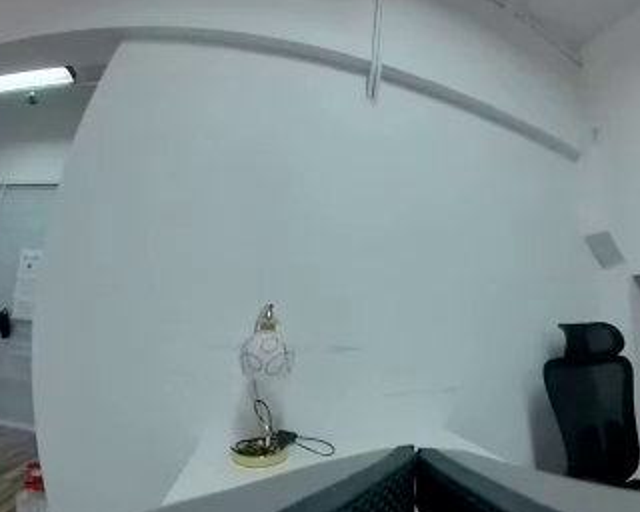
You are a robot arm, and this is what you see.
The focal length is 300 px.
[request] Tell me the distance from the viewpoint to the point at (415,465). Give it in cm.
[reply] about 8.5 centimeters
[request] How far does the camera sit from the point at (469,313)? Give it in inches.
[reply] about 40.3 inches
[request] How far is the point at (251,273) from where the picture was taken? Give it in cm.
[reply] about 96.7 centimeters
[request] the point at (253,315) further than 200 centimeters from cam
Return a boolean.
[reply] false
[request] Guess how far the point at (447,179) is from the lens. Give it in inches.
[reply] about 45.4 inches
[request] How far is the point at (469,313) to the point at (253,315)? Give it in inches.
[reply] about 30.1 inches
